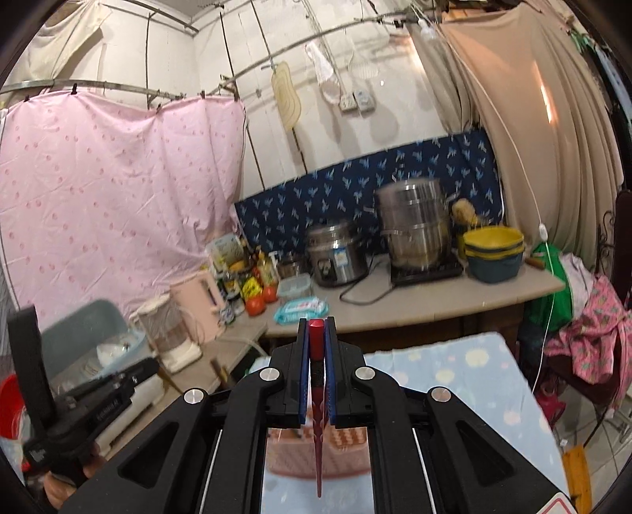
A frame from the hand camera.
Operator: Could you figure out which of the surface at (192, 241) and the surface at (474, 263) is farther away?
(A) the surface at (474, 263)
(B) the surface at (192, 241)
Robot: B
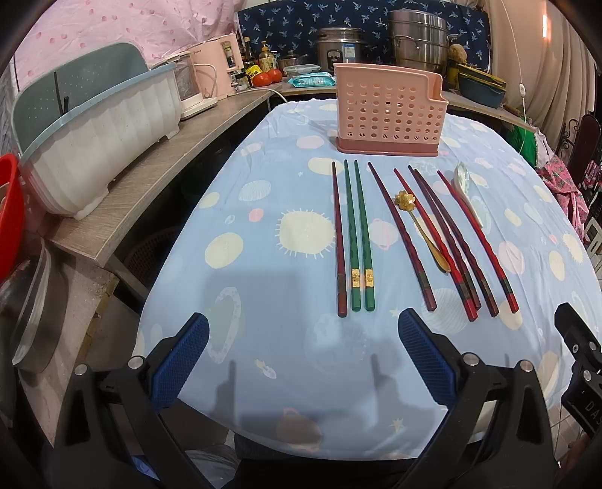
Operator: Could you figure out which of the surface at (440, 336) and the surface at (259, 409) is farther away?
(A) the surface at (440, 336)
(B) the surface at (259, 409)
Robot: B
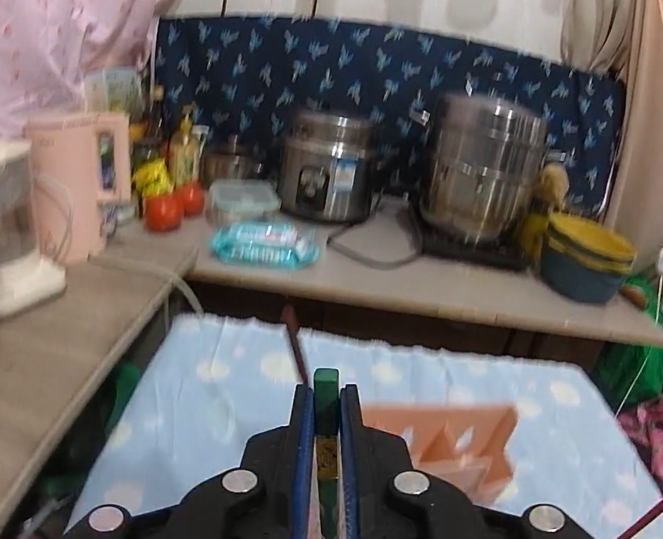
Operator: Could you figure out which of the surface at (583, 23) and the surface at (490, 280) is farther away?
(A) the surface at (490, 280)
(B) the surface at (583, 23)
Robot: B
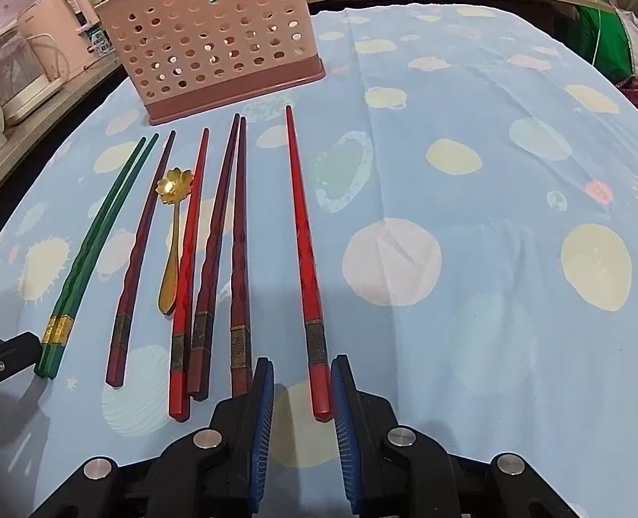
Operator: Could you figure out which of the surface at (49, 152) and the surface at (347, 429) is farther away?
(A) the surface at (49, 152)
(B) the surface at (347, 429)
Robot: A
